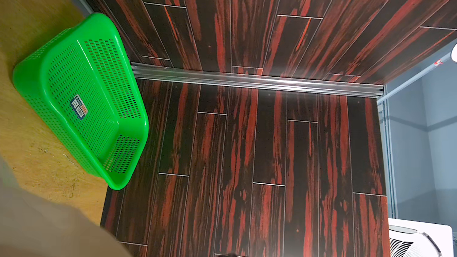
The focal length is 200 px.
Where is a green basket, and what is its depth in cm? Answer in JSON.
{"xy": [73, 80], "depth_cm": 48.8}
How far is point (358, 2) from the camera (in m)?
0.449
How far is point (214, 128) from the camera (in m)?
0.758
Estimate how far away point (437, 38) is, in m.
0.521
